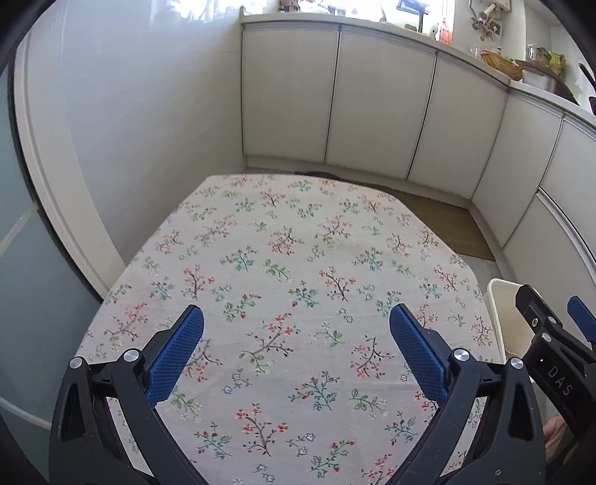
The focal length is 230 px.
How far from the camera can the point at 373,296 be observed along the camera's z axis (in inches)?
11.93

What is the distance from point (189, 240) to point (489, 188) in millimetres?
1191

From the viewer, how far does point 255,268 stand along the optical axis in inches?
12.85

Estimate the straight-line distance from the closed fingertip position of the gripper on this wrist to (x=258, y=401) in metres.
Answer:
0.151

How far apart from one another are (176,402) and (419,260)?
16.13 inches

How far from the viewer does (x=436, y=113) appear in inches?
28.55

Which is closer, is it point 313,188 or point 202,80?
point 313,188

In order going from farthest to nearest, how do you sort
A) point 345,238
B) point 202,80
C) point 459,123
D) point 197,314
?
point 459,123, point 202,80, point 345,238, point 197,314

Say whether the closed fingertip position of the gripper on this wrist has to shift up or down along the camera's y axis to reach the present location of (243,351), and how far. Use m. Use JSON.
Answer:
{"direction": "down", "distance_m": 0.087}

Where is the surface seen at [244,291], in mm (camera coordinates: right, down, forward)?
(-71, 63, 297)

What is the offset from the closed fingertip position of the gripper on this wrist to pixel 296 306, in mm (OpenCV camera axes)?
(-2, 45, 156)

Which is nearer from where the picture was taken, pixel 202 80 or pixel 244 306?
pixel 244 306

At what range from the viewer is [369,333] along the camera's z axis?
0.262 m

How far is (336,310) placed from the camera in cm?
28.5

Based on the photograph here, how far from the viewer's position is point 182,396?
7.34 inches

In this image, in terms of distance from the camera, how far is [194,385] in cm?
19.9

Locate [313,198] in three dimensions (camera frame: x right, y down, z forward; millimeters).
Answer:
(31, -89, 444)

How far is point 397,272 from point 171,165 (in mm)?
616

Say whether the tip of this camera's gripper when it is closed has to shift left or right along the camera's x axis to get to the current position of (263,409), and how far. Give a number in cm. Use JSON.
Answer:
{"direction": "left", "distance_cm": 3.6}

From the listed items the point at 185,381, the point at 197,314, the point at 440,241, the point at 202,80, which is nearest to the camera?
the point at 197,314

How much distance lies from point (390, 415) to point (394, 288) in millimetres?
183

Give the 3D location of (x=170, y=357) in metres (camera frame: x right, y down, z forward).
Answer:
(-0.049, 0.044, 0.071)

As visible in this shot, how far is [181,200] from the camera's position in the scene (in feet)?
2.109

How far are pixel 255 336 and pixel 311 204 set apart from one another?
0.269 meters

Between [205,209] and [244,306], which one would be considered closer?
[244,306]

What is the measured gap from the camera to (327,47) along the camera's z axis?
2.107 feet

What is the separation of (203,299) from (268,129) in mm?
880
